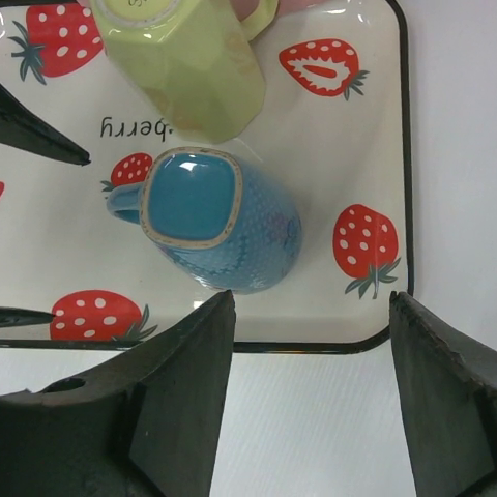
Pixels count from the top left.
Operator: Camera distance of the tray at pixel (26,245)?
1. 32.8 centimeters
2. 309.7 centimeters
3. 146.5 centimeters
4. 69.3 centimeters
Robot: 1
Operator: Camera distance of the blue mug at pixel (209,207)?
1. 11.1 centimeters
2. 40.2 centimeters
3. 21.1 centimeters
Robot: 3
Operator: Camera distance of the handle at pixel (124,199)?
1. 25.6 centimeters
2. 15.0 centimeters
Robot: 1
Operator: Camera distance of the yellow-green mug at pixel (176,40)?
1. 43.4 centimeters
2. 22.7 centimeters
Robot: 2
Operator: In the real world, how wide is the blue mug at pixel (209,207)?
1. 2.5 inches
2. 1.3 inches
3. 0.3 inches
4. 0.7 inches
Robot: 1
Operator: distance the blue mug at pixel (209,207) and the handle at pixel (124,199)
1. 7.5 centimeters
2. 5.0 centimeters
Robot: 1
